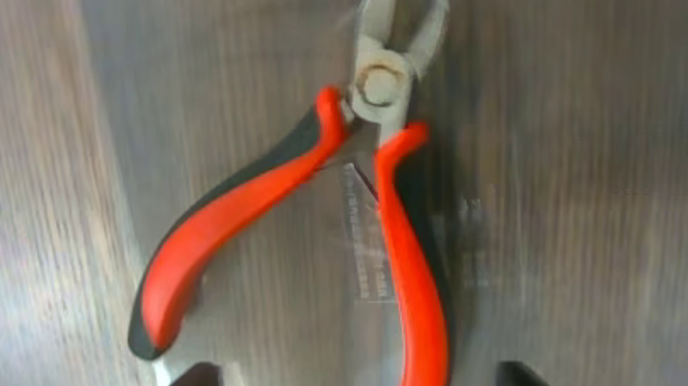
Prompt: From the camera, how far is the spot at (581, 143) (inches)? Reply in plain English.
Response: In this image, the depth of the spot at (581, 143) is roughly 4.9 in.

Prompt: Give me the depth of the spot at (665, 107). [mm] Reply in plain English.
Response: The spot at (665, 107) has a depth from the camera of 120 mm.

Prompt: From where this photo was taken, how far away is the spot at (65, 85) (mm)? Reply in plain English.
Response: From where the picture was taken, the spot at (65, 85) is about 139 mm away.

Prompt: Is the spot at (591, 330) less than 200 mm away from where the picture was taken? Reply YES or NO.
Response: YES.

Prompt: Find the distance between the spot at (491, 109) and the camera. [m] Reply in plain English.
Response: From the lens, the spot at (491, 109) is about 0.126 m away.

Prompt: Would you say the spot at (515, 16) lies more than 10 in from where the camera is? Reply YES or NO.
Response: NO.

